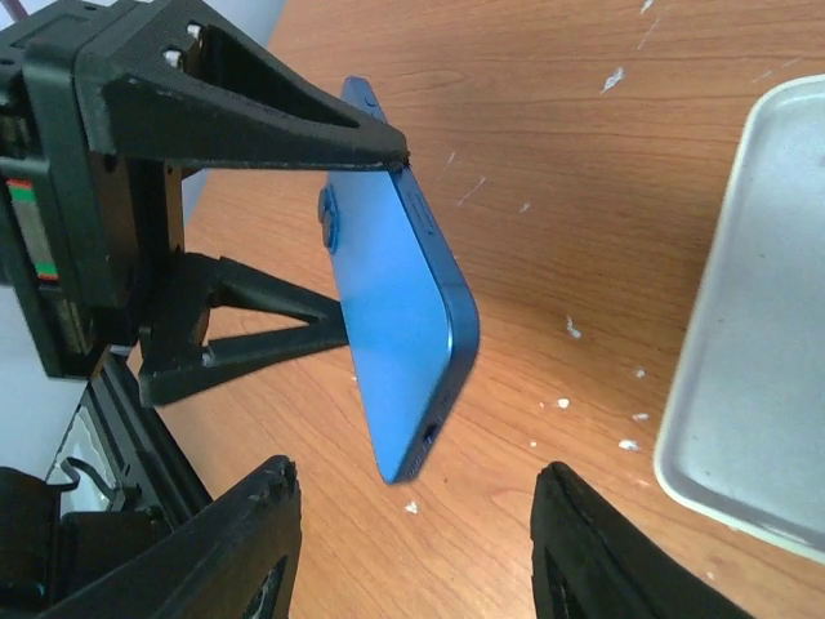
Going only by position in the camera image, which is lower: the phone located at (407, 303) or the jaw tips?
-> the jaw tips
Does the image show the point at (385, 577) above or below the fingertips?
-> below
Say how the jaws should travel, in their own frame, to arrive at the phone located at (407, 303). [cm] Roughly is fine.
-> left by 0 centimetres / up by 2 centimetres / forward by 4 centimetres
